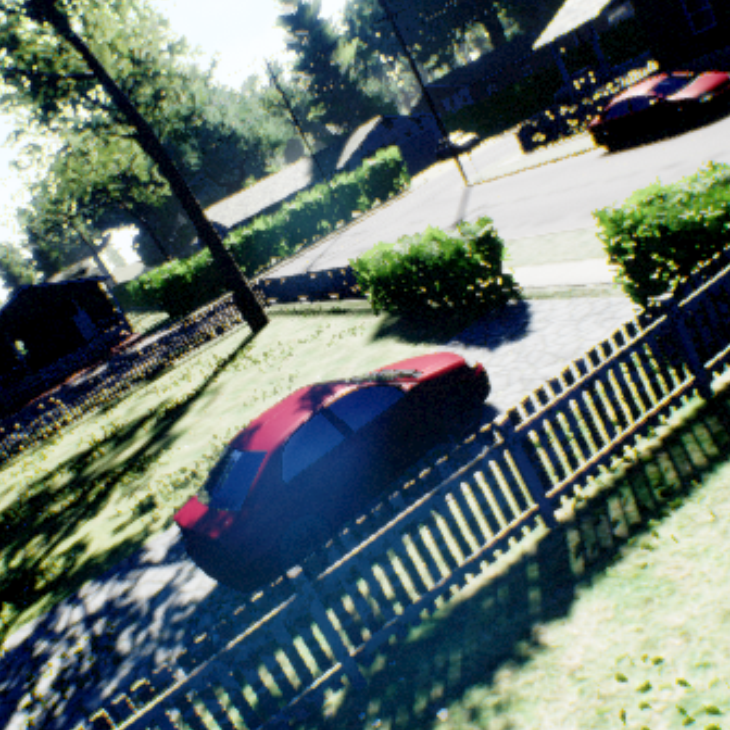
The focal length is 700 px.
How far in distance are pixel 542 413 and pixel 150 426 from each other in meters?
15.2

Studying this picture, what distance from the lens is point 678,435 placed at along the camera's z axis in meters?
7.88

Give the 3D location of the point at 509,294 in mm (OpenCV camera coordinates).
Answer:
(2875, -1474, 14352)

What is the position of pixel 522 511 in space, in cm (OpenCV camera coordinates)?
(157, 147, 734)

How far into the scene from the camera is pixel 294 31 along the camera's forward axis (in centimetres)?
7505

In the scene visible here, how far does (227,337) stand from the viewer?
2818cm

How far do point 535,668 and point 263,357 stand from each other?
16366mm

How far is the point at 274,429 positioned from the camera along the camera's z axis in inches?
355

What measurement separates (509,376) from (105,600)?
23.8ft

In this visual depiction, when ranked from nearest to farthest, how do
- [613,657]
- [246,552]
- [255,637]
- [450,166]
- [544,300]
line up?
[613,657]
[255,637]
[246,552]
[544,300]
[450,166]

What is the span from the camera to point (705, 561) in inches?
241

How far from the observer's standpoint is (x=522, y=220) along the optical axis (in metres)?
21.7

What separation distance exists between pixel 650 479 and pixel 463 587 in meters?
2.20

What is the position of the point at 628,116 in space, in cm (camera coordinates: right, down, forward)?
(880, -845, 2382)

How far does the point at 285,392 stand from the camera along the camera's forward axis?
16.7 metres

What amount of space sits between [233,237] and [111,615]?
37.2m

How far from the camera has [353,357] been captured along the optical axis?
54.7ft

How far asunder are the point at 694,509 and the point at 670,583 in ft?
3.15

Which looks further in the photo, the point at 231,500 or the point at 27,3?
the point at 27,3

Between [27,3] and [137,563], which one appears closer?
[137,563]

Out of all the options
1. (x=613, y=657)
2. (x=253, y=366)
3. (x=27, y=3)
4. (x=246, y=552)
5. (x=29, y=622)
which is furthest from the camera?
(x=27, y=3)

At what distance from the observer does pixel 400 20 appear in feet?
237

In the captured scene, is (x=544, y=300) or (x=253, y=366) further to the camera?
(x=253, y=366)
